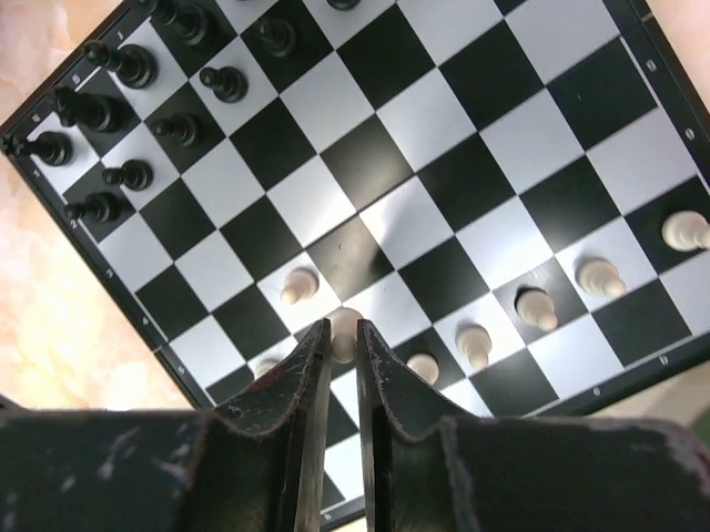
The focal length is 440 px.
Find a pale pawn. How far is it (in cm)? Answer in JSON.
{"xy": [686, 227], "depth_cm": 17.1}
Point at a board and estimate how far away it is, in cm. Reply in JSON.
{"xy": [439, 152], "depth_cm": 18.9}
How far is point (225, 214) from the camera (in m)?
0.21
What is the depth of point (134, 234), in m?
0.22
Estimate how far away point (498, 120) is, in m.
0.18
